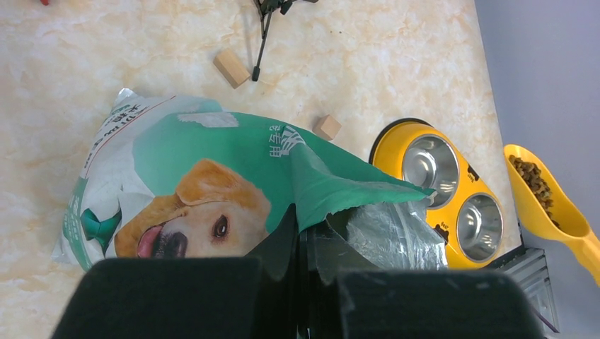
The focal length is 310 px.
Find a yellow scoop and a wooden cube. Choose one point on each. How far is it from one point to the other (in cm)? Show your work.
Yellow scoop: pixel (576, 236), depth ≈ 31.9 cm
Wooden cube: pixel (230, 66), depth ≈ 44.1 cm
Gap in the image plane ≈ 45.1 cm
Depth gap = 44.1 - 31.9 = 12.2 cm
Straight-line distance = √(gap in the image plane² + depth gap²) = √(45.1² + 12.2²) = 46.7 cm
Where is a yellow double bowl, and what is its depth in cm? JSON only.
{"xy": [415, 155], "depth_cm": 59.0}
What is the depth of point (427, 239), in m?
0.211
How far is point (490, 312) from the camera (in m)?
0.030
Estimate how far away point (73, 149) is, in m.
0.381
